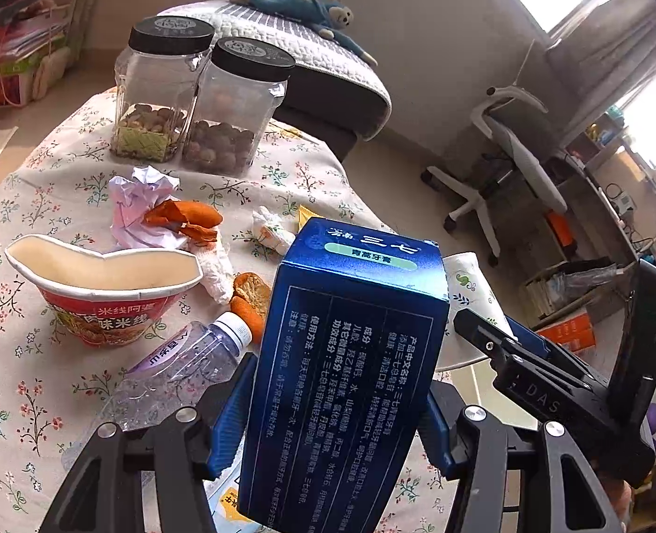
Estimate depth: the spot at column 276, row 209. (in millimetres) The spot at column 276, row 209 sits about 347 mm away.
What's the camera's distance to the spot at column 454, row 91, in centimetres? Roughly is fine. Close to 111 cm.
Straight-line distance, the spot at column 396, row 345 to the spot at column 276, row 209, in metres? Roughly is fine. About 0.29 m apart.
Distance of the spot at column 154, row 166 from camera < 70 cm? Yes
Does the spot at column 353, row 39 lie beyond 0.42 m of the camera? Yes
